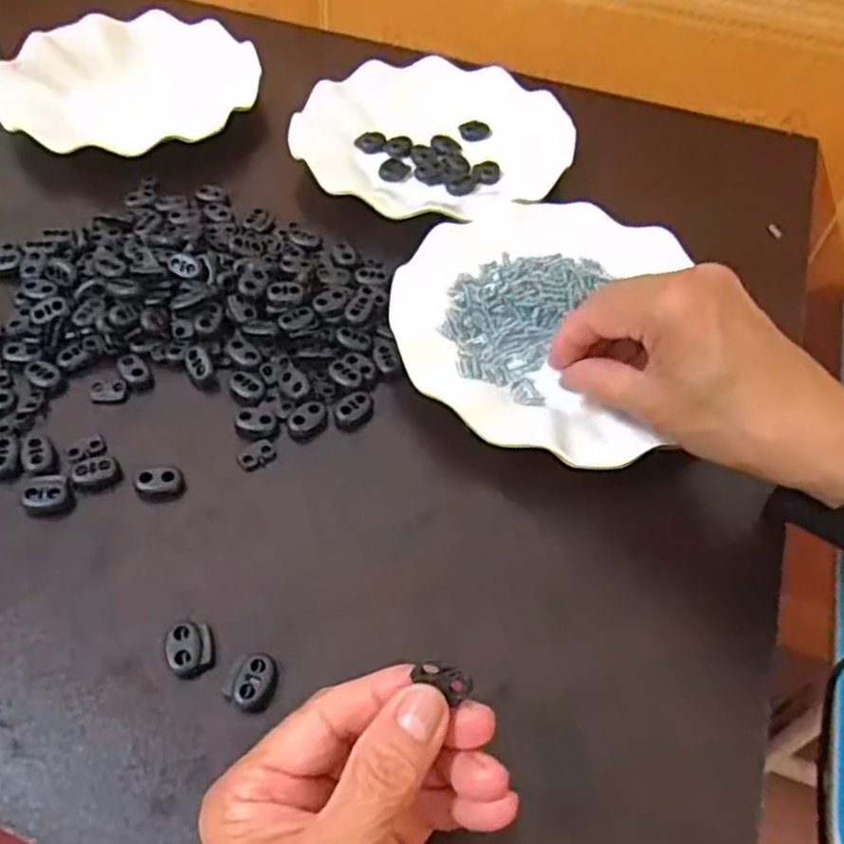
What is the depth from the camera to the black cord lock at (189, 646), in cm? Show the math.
Edges: (188, 620), (188, 678)
True size across the line of sight ≈ 2.3 cm
Apparent size = 678 - 620 = 58 px
Focal length ≈ 750 px
Depth = focal length * true size / apparent size = 750 * 2.3 / 58 = 29.7 cm
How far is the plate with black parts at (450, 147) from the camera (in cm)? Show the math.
Edges: (287, 136), (576, 136)
True size across the line of sight ≈ 20.2 cm
Apparent size = 576 - 287 = 289 px
Depth = focal length * true size / apparent size = 750 * 20.2 / 289 = 52.4 cm
